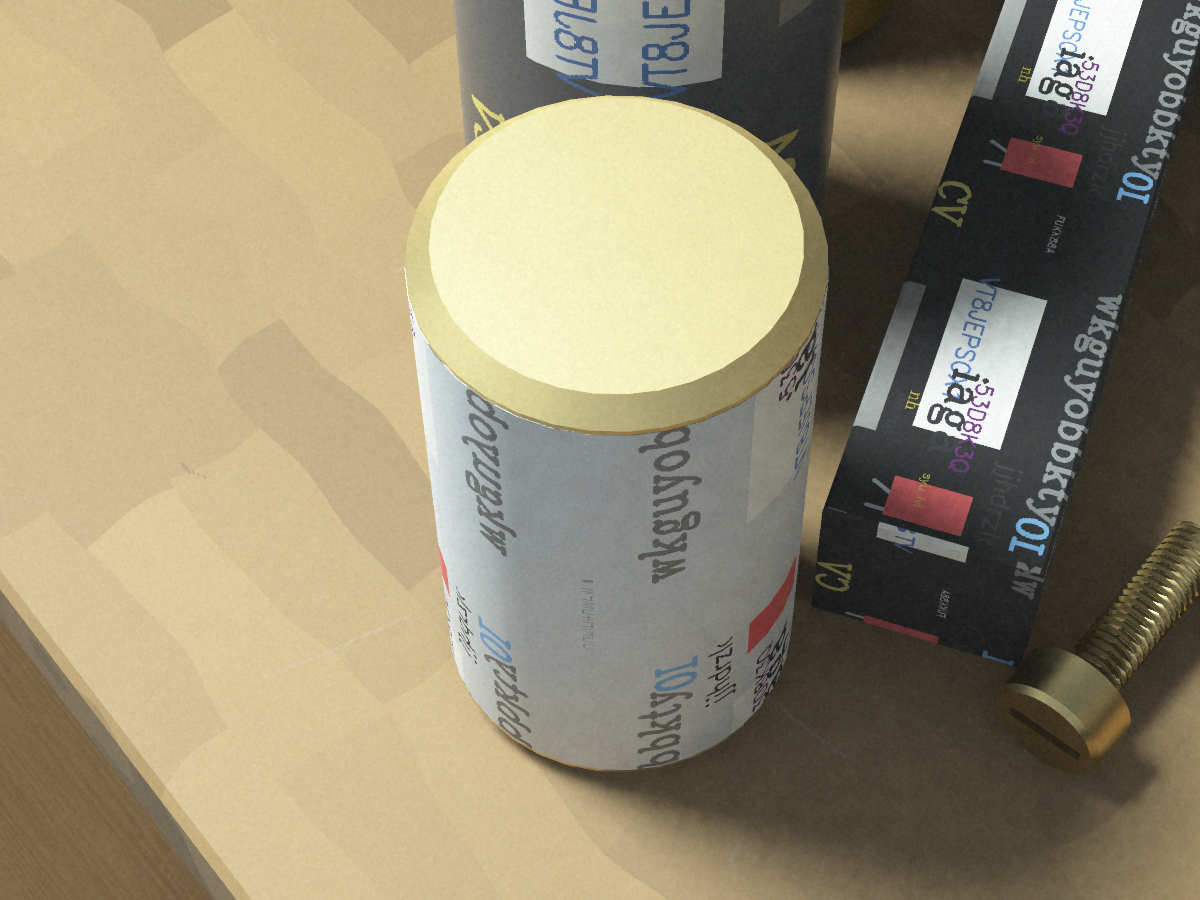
Who's closer to the camera, the bolt at (1089,679) or the can at (618,421)?
the can

Who's closer to the camera, the surface at (953,366) or the surface at (778,287)?
the surface at (778,287)

At what distance from the camera does the surface at (468,134) appear in inches? No need to be exact.
19 inches

